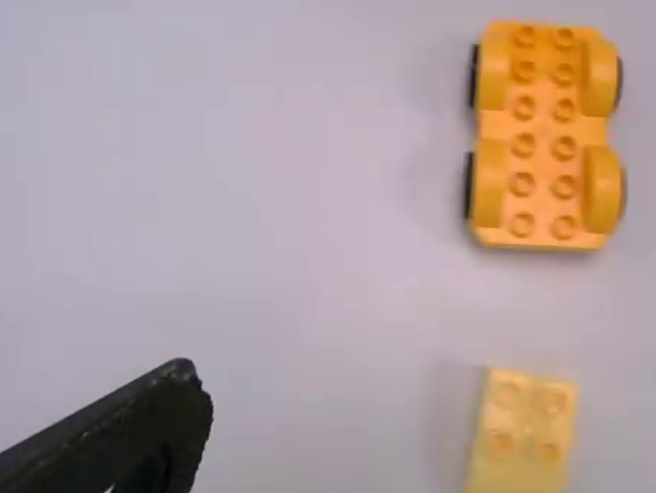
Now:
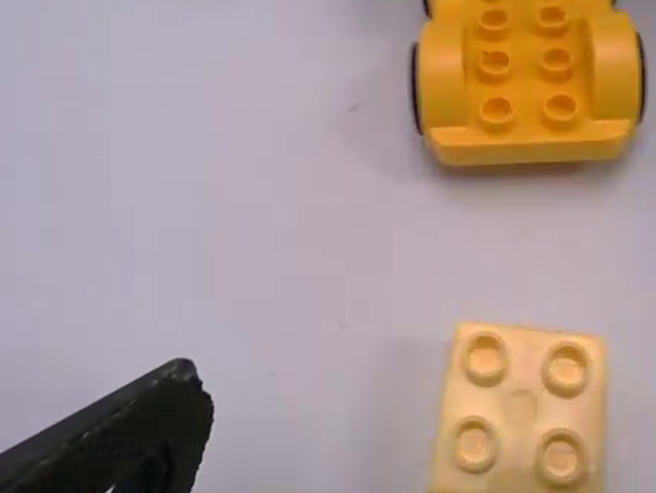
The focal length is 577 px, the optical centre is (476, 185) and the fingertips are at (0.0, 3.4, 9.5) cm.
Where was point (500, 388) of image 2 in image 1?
[515, 412]
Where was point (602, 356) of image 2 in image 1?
[574, 396]
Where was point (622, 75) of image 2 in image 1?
[608, 203]
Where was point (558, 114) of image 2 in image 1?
[563, 229]
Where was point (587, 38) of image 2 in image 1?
[589, 177]
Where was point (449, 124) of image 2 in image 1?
[490, 226]
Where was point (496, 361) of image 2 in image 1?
[514, 396]
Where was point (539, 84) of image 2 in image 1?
[552, 201]
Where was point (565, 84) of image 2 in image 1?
[569, 202]
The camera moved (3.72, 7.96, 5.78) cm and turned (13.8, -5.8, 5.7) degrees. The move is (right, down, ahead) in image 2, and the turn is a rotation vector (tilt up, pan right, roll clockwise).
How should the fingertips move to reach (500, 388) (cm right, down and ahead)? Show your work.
Match in image 1: (515, 412)
Lens distortion: small
With the camera's turn undone = (515, 412) rotated by (-13.8, 5.8, -5.7) degrees = (618, 589)
Parallax in y = 589 - 388 = 201 px
Pixels from centre = 589 - 185 = 404 px
Depth = (focal length * move down - pixels from centre * move ahead) / parallax = (577 * 7.96 - 404 * 5.78) / 201 = (4592.92 - 2335.12) / 201 = 2257.8 / 201 = 11.2 cm
Right of the camera = (x - centre x) * depth / focal length = (500 - 476) * 11.2 / 577 = 0.5 cm
Down from the camera = (y - centre y) * depth / focal length = (388 - 185) * 11.2 / 577 = 3.9 cm
Offset = (right, down, depth) - fingertips = (0.5, 3.9, 11.2) - (0.0, 3.4, 9.5) = (0.5, 0.5, 1.7) cm
If I closed now, would that point be between the fingertips? maybe
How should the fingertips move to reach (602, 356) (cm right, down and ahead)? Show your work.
Match in image 1: (574, 396)
Lens distortion: small
With the camera's turn undone = (574, 396) rotated by (-13.8, 5.8, -5.7) degrees = (684, 565)
Parallax in y = 565 - 356 = 209 px
Pixels from centre = 565 - 185 = 380 px
Depth = (focal length * move down - pixels from centre * move ahead) / parallax = (577 * 7.96 - 380 * 5.78) / 209 = (4592.92 - 2196.4) / 209 = 2396.52 / 209 = 11.5 cm
Right of the camera = (x - centre x) * depth / focal length = (602 - 476) * 11.5 / 577 = 2.5 cm
Down from the camera = (y - centre y) * depth / focal length = (356 - 185) * 11.5 / 577 = 3.4 cm
Offset = (right, down, depth) - fingertips = (2.5, 3.4, 11.5) - (0.0, 3.4, 9.5) = (2.5, 0.0, 2.0) cm
If I closed now, would that point be between the fingertips? no
